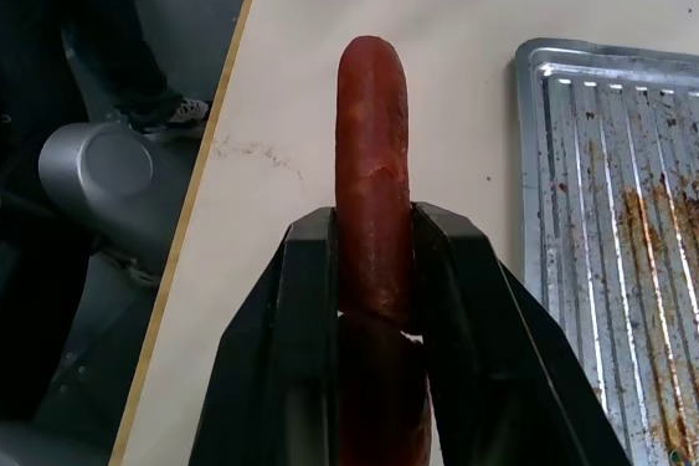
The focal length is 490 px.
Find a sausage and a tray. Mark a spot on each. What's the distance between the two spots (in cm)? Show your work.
Sausage: at (374, 205), depth ≈ 8.8 cm
Tray: at (638, 137), depth ≈ 22.7 cm
Gap in the image plane ≈ 13.1 cm
Depth gap = 22.7 - 8.8 = 13.9 cm
Straight-line distance = √(gap in the image plane² + depth gap²) = √(13.1² + 13.9²) = 19.1 cm
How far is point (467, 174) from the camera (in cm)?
23.1
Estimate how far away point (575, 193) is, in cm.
21.3
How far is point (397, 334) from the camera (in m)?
0.081
